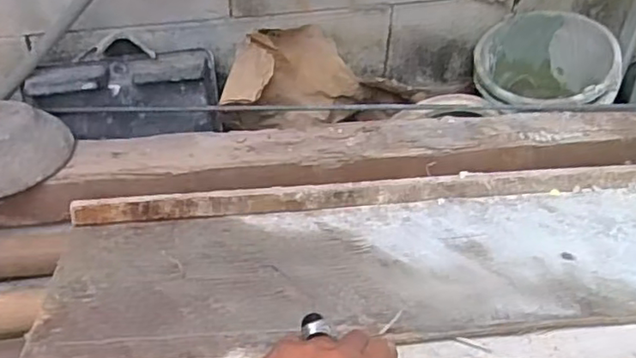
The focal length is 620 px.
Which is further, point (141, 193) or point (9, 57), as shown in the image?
point (9, 57)

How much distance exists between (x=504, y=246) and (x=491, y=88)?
39.4 centimetres

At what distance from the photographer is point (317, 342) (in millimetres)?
510

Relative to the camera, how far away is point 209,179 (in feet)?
2.87

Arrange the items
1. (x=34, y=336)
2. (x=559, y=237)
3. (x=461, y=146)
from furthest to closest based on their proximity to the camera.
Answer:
(x=461, y=146) → (x=559, y=237) → (x=34, y=336)

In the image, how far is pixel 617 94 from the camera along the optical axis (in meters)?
1.08

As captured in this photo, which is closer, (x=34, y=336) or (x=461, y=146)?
(x=34, y=336)

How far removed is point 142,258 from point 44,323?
135mm

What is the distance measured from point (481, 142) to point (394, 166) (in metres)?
0.15

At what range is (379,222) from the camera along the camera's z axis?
832 mm

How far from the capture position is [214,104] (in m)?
1.03

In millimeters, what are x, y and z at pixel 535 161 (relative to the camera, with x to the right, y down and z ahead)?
(341, -27, 959)

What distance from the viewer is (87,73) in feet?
3.20

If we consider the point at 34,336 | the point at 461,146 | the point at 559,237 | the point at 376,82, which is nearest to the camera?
the point at 34,336

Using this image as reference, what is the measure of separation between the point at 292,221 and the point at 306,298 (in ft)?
0.59

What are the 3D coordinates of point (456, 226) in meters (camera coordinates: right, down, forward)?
(0.186, 0.062, 0.827)

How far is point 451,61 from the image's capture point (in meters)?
1.24

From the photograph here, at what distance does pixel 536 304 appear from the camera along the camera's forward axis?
0.67m

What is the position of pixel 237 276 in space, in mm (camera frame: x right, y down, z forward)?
(-89, 107, 709)

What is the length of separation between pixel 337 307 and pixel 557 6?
0.85m

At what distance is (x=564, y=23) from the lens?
3.843ft

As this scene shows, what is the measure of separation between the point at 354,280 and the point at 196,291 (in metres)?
0.17

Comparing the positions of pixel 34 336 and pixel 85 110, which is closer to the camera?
pixel 34 336
